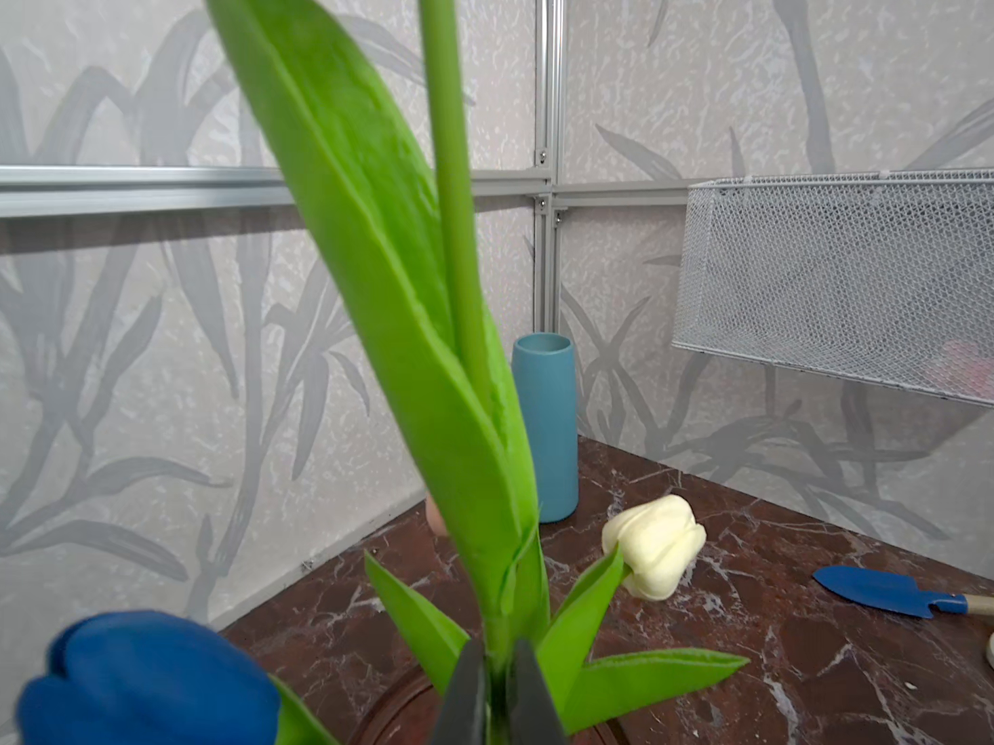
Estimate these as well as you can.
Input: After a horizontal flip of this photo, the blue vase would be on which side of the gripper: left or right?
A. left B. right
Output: A.
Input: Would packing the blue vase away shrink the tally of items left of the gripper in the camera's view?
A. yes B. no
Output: B.
